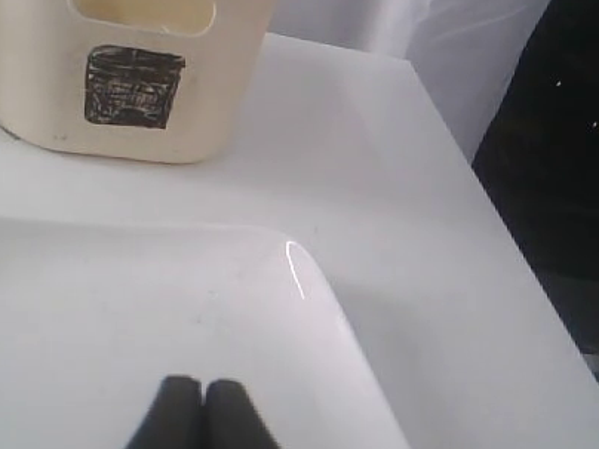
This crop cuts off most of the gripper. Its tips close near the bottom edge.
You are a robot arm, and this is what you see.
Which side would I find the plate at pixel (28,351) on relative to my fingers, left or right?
left

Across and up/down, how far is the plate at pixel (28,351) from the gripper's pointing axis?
left: 0.078 meters, down: 0.097 meters

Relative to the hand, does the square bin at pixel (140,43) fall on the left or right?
left

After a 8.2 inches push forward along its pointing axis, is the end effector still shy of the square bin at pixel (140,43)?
yep

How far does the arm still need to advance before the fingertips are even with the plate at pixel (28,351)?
0.197 meters

